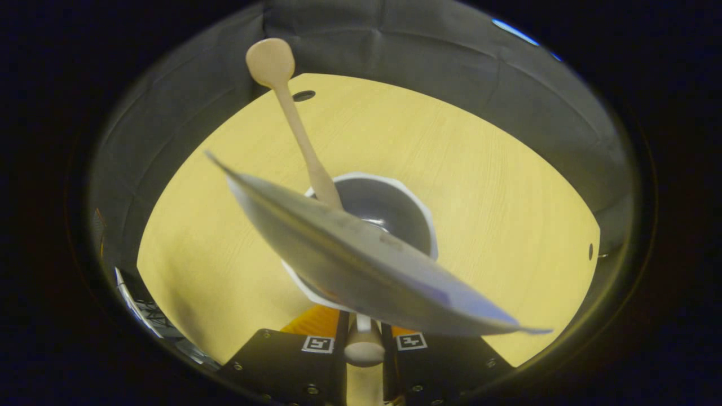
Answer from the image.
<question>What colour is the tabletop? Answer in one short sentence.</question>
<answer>The tabletop is pale yellow.</answer>
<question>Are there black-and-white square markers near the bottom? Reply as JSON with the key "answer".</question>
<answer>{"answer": "yes"}</answer>
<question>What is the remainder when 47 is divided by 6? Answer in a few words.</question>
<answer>5</answer>
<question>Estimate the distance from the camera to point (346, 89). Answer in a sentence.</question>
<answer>The camera's distance to point (346, 89) comes out to 32.6 cm.</answer>
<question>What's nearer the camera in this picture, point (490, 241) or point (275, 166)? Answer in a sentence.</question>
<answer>Checking point (490, 241) against point (275, 166), the one with less depth is point (490, 241).</answer>
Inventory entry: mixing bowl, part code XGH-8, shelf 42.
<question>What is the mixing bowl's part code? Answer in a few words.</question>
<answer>XGH-8</answer>
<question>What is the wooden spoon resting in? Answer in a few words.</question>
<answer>a bowl</answer>
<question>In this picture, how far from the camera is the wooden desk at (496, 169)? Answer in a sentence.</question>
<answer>The range from the camera to the wooden desk at (496, 169) is 23.9 cm.</answer>
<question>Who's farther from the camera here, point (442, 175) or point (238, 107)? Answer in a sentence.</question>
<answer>Between point (442, 175) and point (238, 107), the object deeper in the scene is point (238, 107).</answer>
